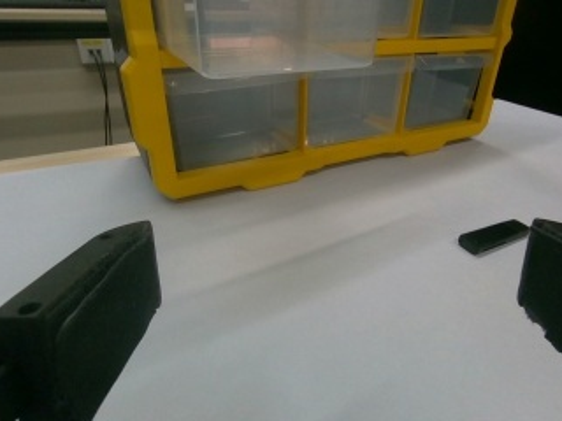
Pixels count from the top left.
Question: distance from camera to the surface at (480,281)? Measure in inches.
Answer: approximately 9.6 inches

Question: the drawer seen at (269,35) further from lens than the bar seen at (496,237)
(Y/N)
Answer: N

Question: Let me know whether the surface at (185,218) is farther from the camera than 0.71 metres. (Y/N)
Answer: N

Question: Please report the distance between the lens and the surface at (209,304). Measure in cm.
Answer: approximately 22.6 centimetres

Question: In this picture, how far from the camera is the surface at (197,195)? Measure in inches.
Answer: approximately 13.2 inches

